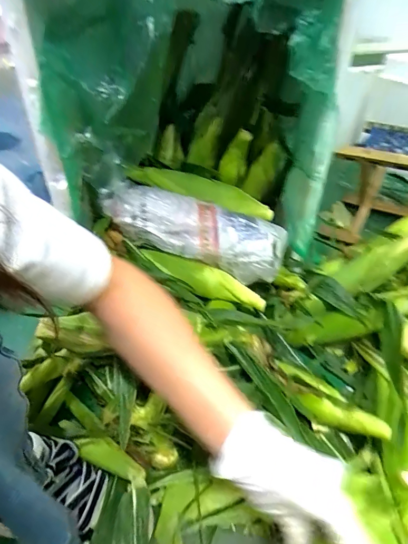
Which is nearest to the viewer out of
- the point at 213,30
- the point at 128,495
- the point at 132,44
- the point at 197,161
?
the point at 128,495

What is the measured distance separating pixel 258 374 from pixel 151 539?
0.239 m

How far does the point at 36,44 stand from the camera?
44.9cm

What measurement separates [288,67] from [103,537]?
2.066ft

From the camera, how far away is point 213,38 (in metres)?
0.610

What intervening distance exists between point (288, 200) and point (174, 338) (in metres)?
0.454

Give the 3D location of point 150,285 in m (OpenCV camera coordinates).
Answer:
(-0.054, 0.014, 0.352)

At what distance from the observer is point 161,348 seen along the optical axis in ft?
1.099

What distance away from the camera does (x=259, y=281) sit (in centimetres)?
64.3

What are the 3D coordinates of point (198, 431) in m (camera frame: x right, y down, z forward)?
(-0.005, 0.148, 0.324)

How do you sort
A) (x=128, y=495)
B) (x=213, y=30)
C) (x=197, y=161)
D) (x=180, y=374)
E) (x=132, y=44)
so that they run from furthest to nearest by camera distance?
(x=197, y=161) > (x=213, y=30) > (x=132, y=44) > (x=128, y=495) > (x=180, y=374)

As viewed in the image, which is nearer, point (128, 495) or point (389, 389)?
point (128, 495)

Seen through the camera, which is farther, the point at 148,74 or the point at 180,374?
the point at 148,74

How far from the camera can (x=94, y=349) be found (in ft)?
1.483

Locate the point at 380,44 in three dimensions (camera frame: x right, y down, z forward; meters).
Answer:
(0.656, -0.846, 1.299)

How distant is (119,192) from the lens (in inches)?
24.13

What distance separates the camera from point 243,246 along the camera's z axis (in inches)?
23.89

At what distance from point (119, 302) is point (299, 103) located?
442 mm

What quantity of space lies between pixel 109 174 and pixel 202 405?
0.447m

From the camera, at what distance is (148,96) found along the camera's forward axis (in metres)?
0.484

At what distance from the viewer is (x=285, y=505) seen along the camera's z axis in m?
0.294

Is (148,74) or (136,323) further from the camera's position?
(148,74)

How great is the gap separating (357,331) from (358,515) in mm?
359
